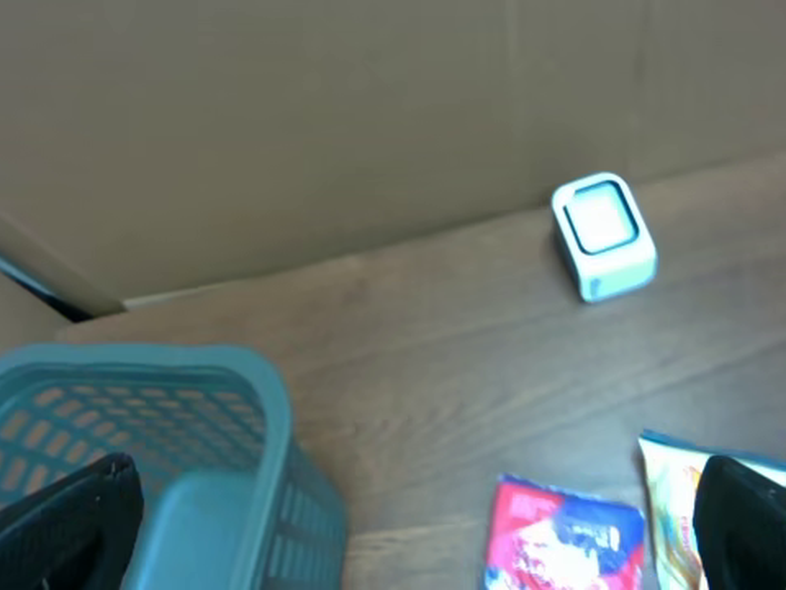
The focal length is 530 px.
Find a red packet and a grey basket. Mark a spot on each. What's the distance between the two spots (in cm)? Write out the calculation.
Red packet: pixel (565, 538), depth ≈ 47.0 cm
Grey basket: pixel (184, 407), depth ≈ 45.3 cm
Gap across the image ≈ 35.2 cm
Depth gap = 47.0 − 45.3 = 1.7 cm
Distance = √(gap across the image² + depth gap²) = √(35.2² + 1.7²) = 35.2 cm
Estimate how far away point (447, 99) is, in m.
0.595
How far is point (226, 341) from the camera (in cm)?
74.5
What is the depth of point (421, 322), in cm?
69.0
